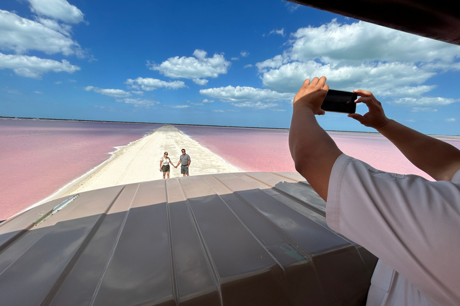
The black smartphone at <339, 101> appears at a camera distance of 868mm.
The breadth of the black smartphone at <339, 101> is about 80mm.
